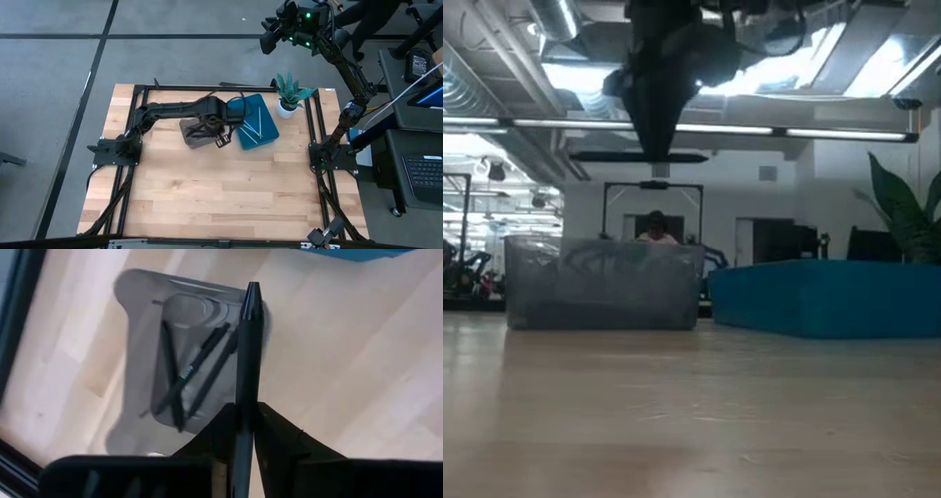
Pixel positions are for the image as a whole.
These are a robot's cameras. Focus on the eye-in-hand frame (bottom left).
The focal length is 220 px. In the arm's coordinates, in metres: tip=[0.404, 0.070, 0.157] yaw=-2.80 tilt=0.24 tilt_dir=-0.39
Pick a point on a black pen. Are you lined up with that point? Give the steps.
Black pen: pixel (248, 353)
Going straight down, the gripper lands at: (244, 414)
Error right in the image ≈ 0.003 m
Error up in the image ≈ 0.031 m
Image right, in the arm's axes = (cos(yaw), sin(yaw)) = (cos(-2.80), sin(-2.80)) = (-0.942, -0.335)
Image up, in the arm's axes = (-sin(yaw), cos(yaw)) = (0.335, -0.942)
Move = error right × image right + error up × image up = 0.003 × (-0.942, -0.335) + 0.031 × (0.335, -0.942) = (0.008, -0.030) m
New position = tip + move = (0.404, 0.070) + (0.008, -0.030) = (0.412, 0.040) m
Distance to move = √(0.008² + (-0.030)²) = 0.031 m
Lined up (within 0.02 m)? 0.031 ≥ 0.02, so no
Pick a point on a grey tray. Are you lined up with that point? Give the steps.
Grey tray: pixel (139, 346)
Going straight down, the gripper lands at: (244, 414)
Error right in the image ≈ -0.130 m
Error up in the image ≈ 0.024 m
Image right, in the arm's axes = (cos(yaw), sin(yaw)) = (cos(-2.80), sin(-2.80)) = (-0.942, -0.335)
Image up, in the arm's axes = (-sin(yaw), cos(yaw)) = (0.335, -0.942)
Move = error right × image right + error up × image up = -0.130 × (-0.942, -0.335) + 0.024 × (0.335, -0.942) = (0.131, 0.021) m
New position = tip + move = (0.404, 0.070) + (0.131, 0.021) = (0.535, 0.091) m
Distance to move = √(0.131² + 0.021²) = 0.133 m
Lined up (within 0.02 m)? 0.133 ≥ 0.02, so no
